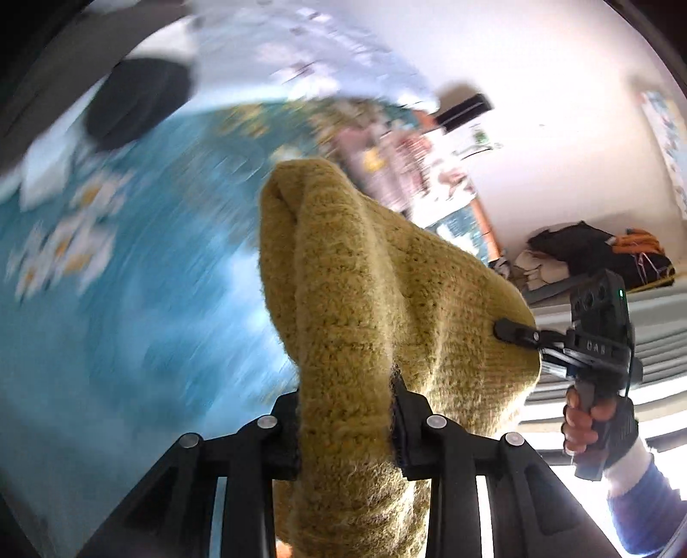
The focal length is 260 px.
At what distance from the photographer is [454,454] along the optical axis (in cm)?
6.2

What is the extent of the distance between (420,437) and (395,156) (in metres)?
0.507

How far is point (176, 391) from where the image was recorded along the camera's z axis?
265 mm

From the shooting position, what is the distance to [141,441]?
21.6cm

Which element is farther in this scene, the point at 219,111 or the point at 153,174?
the point at 219,111

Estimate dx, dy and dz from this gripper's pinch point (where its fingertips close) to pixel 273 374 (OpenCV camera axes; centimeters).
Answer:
(-10.6, 7.0, 22.5)

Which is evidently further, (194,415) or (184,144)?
(184,144)

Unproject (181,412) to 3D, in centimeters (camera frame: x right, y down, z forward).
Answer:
(-20.9, 14.0, 26.2)

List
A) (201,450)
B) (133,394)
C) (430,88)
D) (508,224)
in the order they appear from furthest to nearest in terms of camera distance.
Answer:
(508,224) > (430,88) > (133,394) > (201,450)

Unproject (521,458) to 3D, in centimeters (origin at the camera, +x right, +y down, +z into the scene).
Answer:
(5.0, 4.5, 5.4)

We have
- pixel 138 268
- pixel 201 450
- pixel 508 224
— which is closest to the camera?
pixel 201 450

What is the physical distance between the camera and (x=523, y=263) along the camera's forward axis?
5.905ft

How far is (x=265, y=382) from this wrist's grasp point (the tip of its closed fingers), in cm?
25.6

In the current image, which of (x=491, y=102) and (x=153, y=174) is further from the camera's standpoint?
(x=491, y=102)

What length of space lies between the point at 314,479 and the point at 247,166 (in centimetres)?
44.8

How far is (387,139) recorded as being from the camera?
456 millimetres

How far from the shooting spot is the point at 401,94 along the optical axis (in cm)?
68.1

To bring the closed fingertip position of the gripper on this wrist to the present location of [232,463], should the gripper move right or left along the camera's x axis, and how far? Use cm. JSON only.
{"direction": "left", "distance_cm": 3.1}

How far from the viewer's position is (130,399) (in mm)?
222

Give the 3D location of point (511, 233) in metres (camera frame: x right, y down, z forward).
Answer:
(1.413, -0.592, 1.915)

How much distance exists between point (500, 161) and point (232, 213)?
205.3 cm

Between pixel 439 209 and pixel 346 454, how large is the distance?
0.536 metres

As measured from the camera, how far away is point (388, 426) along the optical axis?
0.078 meters

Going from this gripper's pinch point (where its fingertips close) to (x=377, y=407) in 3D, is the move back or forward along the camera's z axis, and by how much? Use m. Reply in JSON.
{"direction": "back", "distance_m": 0.050}

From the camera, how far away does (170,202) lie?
29.2 centimetres

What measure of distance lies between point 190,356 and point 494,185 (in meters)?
2.230

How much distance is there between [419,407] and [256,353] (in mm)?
302
